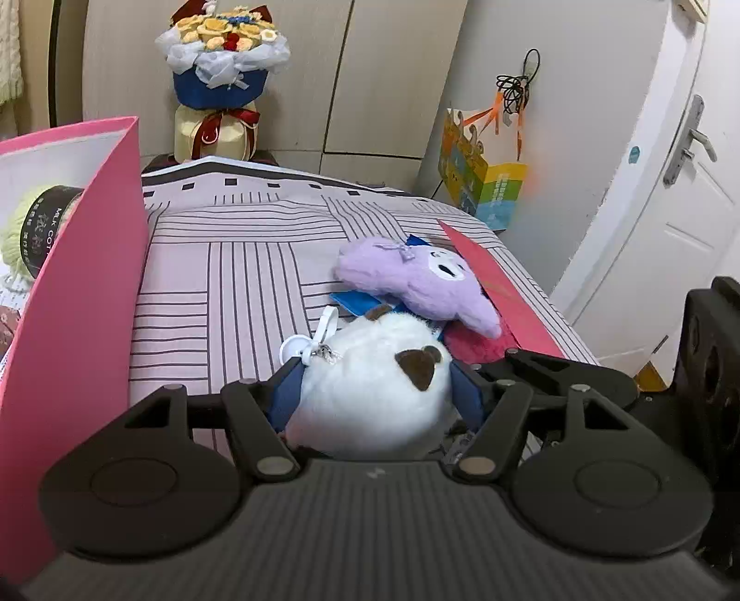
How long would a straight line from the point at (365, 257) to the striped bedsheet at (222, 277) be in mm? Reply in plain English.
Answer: It comes to 115 mm.
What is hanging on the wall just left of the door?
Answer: A colorful paper gift bag
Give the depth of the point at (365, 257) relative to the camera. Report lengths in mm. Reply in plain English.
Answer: About 218 mm from the camera.
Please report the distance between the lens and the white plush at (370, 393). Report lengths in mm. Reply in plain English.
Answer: Roughly 128 mm from the viewpoint.
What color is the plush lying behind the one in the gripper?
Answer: It is light purple.
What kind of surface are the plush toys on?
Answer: They are on a surface covered with a cloth patterned in dark stripes.
